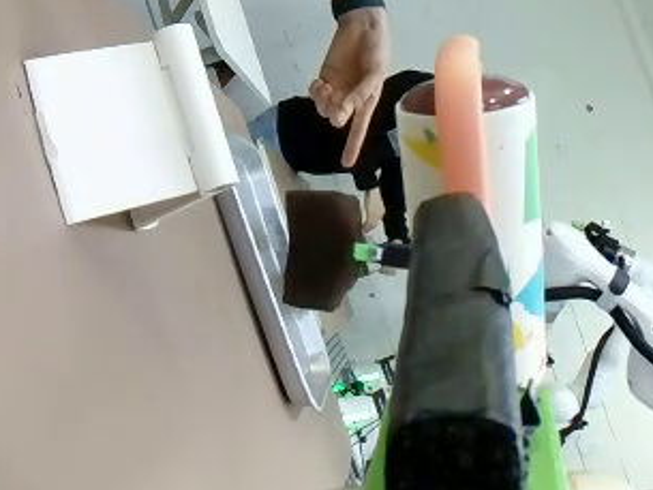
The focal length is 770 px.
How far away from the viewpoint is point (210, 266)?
74.5 cm

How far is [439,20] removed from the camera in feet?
13.89

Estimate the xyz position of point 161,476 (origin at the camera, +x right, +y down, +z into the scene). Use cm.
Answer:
(-10.0, 13.7, 44.1)

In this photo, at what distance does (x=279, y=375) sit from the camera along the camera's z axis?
2.892ft

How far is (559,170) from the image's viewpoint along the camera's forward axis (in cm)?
411.4

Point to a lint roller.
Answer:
(491, 165)

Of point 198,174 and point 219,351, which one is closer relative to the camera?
point 198,174

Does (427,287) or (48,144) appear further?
(48,144)

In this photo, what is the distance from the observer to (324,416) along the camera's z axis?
107.7 centimetres

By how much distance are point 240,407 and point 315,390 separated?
366 millimetres

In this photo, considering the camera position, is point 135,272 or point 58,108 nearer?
point 58,108

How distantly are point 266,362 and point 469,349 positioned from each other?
0.73 m

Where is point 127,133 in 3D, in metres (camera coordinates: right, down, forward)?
(-0.121, -0.067, 0.455)

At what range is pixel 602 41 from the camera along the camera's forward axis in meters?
4.11

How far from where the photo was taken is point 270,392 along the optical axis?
0.80 meters

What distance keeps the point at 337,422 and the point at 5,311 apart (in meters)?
0.89

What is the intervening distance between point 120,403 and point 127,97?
0.599 feet

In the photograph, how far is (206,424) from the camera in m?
0.56
